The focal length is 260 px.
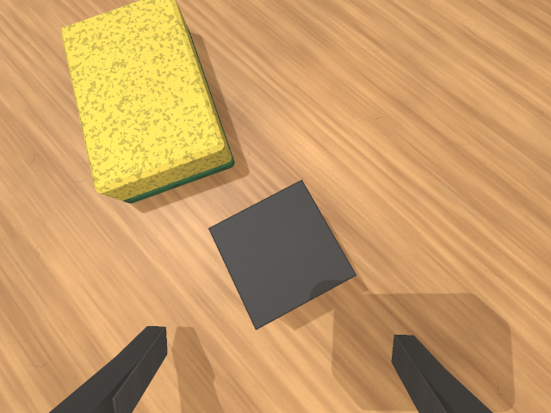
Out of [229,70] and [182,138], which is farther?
[229,70]

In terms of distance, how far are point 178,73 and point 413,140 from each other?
116 millimetres

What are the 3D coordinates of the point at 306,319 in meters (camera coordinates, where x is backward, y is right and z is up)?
(-0.117, 0.014, -0.050)

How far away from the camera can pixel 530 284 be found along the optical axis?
0.375 ft

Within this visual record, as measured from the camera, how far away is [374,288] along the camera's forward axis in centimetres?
11.8

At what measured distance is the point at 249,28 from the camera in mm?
149

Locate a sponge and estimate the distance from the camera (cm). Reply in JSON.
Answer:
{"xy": [144, 101], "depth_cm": 11.5}

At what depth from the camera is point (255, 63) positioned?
14.4cm

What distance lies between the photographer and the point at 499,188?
0.123m

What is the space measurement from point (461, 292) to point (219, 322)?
10.8 centimetres

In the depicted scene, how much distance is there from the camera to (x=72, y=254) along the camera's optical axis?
0.422ft

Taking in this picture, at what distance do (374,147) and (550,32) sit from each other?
113mm

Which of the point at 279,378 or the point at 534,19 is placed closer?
the point at 279,378

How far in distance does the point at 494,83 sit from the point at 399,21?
5.9 centimetres

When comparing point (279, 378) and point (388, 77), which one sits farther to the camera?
point (388, 77)

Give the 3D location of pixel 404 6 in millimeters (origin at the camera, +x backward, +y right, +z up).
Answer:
(-146, 72, 111)

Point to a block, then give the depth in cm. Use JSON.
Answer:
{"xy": [281, 254], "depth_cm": 8.7}

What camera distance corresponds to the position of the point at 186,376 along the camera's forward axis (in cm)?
11.5

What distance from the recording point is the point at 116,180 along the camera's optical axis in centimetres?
10.9
